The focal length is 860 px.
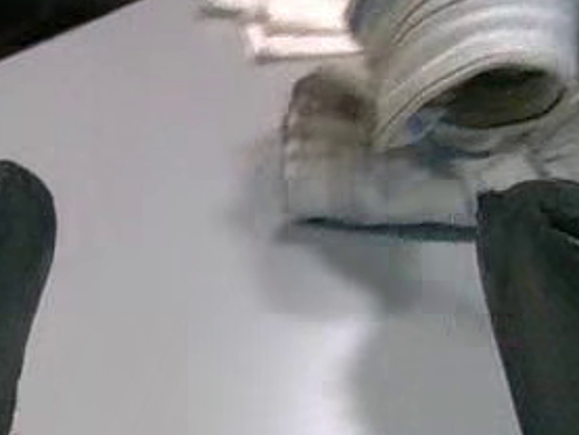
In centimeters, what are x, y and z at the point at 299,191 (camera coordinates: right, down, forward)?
(0.3, -1.2, 38.9)

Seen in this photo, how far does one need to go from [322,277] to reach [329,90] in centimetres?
8.9

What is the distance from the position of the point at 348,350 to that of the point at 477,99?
0.349 feet

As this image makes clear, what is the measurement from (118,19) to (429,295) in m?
0.460

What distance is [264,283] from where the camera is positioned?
1.204 feet

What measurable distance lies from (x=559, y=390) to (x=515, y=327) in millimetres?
11

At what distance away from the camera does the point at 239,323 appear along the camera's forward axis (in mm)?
346

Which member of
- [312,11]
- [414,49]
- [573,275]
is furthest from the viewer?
[312,11]

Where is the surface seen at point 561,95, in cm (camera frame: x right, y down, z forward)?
(8.1, -3.7, 26.3)

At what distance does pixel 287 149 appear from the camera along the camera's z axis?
0.395m

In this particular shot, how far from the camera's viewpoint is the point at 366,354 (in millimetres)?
325

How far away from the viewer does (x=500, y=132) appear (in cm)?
29.1

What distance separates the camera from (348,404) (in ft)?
1.001

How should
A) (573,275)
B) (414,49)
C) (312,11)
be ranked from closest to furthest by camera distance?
(573,275), (414,49), (312,11)

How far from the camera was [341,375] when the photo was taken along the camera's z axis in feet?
1.042

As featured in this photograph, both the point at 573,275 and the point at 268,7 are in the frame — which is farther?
the point at 268,7

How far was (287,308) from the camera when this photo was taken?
13.86 inches

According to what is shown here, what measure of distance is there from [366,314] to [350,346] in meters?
0.019

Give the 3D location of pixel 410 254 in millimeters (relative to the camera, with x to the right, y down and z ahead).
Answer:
(51, 15, 376)

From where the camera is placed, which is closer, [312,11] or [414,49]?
[414,49]

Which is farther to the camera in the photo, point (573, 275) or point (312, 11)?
point (312, 11)

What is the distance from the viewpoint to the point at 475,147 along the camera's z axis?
1.115 ft

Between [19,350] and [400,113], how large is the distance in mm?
203
